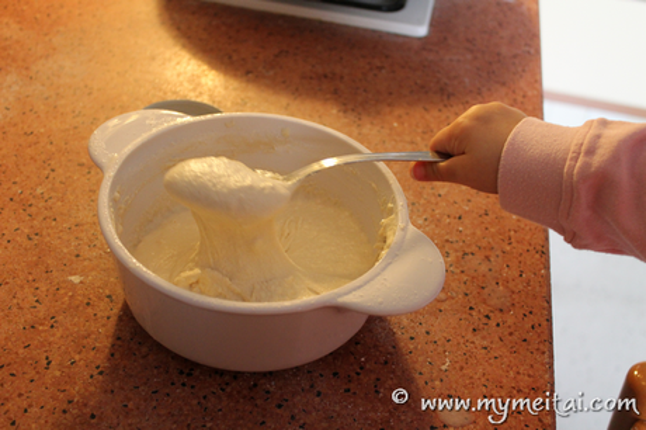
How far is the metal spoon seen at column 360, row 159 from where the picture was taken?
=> 550 millimeters
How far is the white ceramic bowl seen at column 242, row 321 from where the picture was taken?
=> 454 millimeters
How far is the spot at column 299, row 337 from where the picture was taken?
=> 476 millimeters
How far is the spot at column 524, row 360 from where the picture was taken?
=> 546 millimeters
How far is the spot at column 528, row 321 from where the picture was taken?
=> 571 millimeters
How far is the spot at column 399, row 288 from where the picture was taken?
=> 468 millimeters
